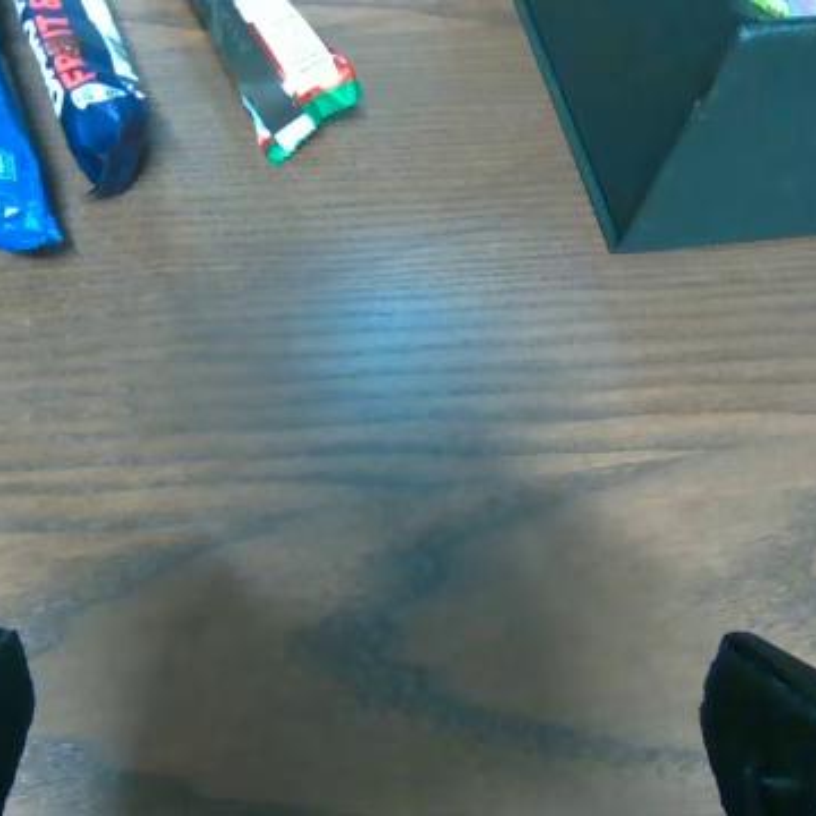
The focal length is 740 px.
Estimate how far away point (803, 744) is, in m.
0.074
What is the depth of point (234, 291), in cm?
21.6
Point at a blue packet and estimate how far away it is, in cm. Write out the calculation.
Location: (71, 32)
Edge pixels: (51, 103), (133, 70)
Apparent size = √((133 - 51)² + (103 - 70)²) = 88 px
True size ≈ 2.6 cm
Depth = focal length × true size / apparent size = 740 × 2.6 / 88 = 21.9 cm
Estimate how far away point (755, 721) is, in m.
0.083
